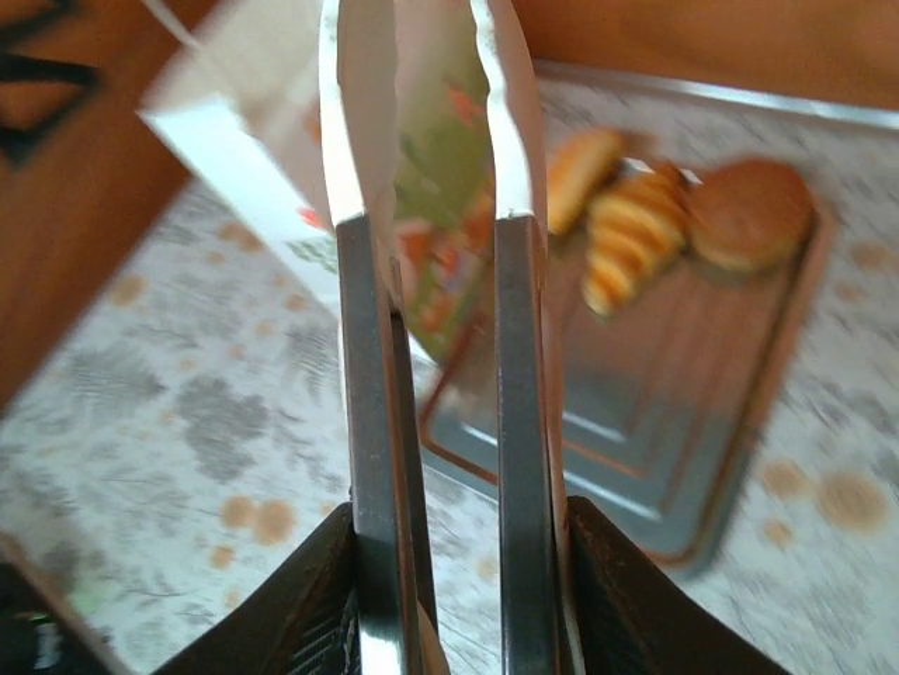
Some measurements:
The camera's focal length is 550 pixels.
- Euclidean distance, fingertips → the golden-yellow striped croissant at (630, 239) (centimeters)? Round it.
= 40
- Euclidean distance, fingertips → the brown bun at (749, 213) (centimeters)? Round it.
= 42
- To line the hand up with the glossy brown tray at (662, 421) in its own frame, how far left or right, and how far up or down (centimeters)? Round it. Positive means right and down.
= [16, 17]
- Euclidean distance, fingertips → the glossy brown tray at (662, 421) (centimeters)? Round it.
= 37
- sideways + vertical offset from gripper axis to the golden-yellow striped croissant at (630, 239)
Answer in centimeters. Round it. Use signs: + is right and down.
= [14, 6]
